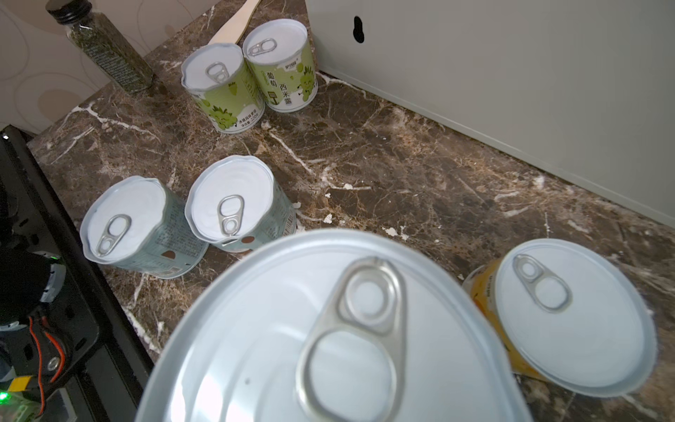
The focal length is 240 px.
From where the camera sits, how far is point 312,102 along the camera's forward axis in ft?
1.006

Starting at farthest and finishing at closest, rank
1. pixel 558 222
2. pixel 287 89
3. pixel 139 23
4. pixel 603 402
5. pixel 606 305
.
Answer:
pixel 139 23
pixel 287 89
pixel 558 222
pixel 603 402
pixel 606 305

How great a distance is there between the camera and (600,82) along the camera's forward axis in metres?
0.156

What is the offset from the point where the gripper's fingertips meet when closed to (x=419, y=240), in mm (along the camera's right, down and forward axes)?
(76, -23, 123)

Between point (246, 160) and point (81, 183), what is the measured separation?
0.891 ft

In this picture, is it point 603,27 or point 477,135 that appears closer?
point 603,27

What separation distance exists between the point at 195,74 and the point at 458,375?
1.086 feet

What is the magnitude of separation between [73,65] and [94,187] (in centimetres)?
24.9

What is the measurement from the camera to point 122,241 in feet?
0.616

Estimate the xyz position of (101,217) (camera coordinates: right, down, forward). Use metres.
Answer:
(-0.199, 0.007, 0.199)

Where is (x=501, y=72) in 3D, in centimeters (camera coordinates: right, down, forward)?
(13.2, -10.2, 18.9)

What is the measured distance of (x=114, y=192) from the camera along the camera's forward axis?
0.208 meters

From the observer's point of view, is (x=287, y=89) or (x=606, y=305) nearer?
(x=606, y=305)

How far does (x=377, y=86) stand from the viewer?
28.3 centimetres

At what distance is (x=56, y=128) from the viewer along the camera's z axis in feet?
1.168

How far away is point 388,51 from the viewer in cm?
24.0

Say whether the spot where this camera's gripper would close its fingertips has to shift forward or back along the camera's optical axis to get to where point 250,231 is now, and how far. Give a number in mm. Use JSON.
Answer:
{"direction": "forward", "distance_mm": 82}

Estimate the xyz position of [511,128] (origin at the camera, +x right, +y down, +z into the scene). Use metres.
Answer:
(0.160, -0.069, 0.217)

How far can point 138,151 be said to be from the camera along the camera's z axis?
0.314 meters

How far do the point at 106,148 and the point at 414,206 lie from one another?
0.409 metres

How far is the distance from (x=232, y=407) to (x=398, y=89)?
0.286 m

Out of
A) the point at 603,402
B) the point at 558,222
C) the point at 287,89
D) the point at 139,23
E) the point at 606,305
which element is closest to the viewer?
the point at 606,305

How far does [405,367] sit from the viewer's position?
84 mm

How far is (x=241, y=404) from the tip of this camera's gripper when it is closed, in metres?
0.036

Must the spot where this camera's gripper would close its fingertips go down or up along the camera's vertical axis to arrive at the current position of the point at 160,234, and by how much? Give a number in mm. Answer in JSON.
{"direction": "up", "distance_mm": 30}

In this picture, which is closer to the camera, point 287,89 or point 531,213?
point 531,213

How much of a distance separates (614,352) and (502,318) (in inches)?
2.04
